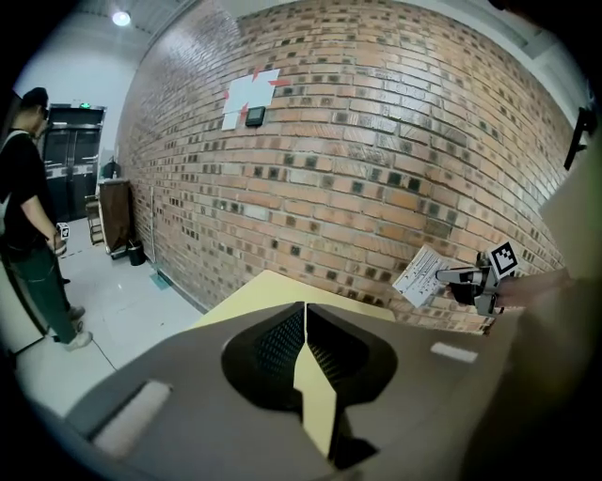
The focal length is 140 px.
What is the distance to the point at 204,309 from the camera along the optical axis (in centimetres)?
101.4

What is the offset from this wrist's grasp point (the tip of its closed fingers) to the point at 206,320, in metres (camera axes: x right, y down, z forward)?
(-0.288, 0.190, 0.217)

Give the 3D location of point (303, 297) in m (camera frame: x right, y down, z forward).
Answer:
(0.000, 0.239, 0.531)

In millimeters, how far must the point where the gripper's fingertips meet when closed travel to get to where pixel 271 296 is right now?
443

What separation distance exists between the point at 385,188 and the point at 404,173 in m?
0.091

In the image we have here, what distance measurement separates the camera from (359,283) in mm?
550

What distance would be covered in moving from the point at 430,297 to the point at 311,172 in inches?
28.61

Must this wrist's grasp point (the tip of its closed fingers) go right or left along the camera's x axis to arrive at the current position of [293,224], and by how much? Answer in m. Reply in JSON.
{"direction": "left", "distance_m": 0.050}

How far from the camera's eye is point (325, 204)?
51.7 cm

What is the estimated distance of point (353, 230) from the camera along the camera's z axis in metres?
0.510

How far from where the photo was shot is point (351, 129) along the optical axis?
16.48 inches

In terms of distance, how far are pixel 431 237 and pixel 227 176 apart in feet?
3.020

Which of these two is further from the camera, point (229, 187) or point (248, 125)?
point (229, 187)

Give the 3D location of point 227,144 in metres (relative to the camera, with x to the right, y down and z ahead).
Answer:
(-0.373, -0.454, 0.572)

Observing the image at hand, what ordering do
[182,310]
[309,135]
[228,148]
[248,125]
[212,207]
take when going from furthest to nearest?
[182,310]
[212,207]
[228,148]
[248,125]
[309,135]

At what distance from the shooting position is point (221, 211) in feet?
2.221

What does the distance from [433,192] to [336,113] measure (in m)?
0.451

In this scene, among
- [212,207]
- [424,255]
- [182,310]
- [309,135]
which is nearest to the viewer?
[424,255]

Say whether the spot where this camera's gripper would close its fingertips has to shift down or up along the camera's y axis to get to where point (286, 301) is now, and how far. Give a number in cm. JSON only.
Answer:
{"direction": "down", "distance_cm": 18.4}

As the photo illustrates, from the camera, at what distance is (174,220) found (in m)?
0.852

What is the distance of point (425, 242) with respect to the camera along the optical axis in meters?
0.435

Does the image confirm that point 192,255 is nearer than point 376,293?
No

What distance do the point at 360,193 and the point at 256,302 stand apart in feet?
1.735

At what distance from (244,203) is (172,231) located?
32.37 inches

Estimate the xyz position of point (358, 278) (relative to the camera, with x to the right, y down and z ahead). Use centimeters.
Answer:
(22.7, 17.2, 54.7)

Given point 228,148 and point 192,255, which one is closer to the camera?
point 228,148

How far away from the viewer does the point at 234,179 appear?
1.991ft
